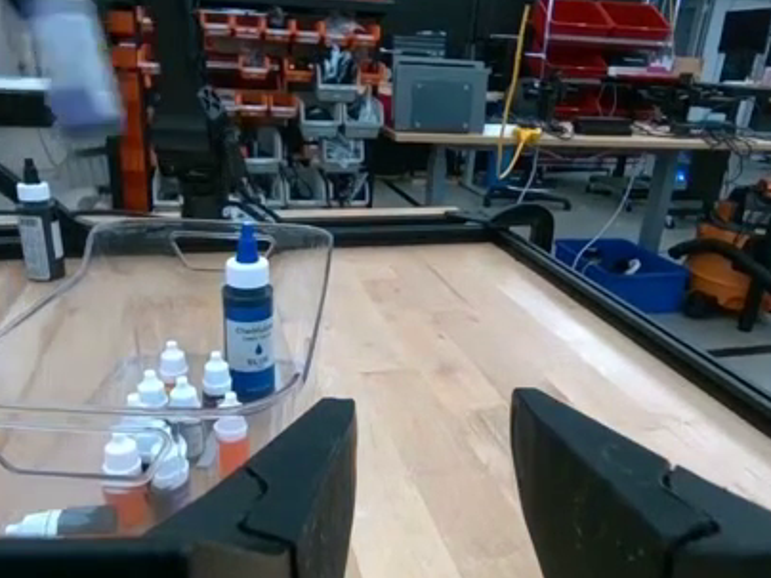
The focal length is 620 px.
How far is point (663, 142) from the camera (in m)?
2.531
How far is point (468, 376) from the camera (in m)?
0.472
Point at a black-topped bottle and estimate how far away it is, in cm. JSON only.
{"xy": [35, 208], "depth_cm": 58.3}
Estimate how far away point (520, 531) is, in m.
0.322
